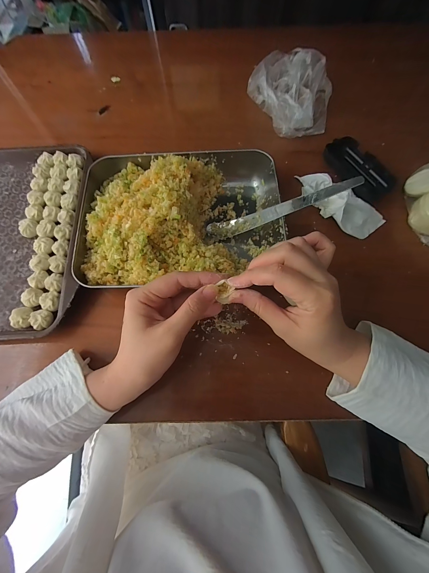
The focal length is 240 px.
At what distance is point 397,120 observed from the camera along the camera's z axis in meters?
0.417

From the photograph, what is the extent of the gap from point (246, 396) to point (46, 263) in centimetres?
30.1

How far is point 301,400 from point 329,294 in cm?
14.3

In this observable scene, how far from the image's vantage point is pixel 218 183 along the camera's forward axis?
0.361 metres

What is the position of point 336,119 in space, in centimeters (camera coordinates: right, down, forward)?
(21.2, -28.8, 41.7)

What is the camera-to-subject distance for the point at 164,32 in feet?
1.926

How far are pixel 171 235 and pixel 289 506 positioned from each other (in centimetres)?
33.1

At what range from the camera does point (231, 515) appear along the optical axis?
0.255 m

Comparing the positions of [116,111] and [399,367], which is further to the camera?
[116,111]

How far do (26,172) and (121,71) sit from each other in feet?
0.938

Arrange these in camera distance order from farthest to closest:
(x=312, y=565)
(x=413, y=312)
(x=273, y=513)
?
(x=413, y=312) > (x=273, y=513) > (x=312, y=565)

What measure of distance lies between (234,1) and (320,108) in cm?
40.6

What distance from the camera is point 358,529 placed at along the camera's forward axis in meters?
0.257

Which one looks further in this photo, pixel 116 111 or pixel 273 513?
pixel 116 111

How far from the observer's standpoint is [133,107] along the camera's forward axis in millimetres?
444

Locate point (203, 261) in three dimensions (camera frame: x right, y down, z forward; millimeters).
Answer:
(-13, -29, 279)

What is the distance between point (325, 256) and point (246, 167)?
192 millimetres

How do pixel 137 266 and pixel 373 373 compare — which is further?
pixel 137 266

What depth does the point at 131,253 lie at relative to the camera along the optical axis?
0.277m

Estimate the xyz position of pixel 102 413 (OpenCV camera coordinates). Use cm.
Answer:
(-10.2, 11.5, 22.0)

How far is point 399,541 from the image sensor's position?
0.229 metres

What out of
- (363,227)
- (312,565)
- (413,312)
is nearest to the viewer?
(312,565)

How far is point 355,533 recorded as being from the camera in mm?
256
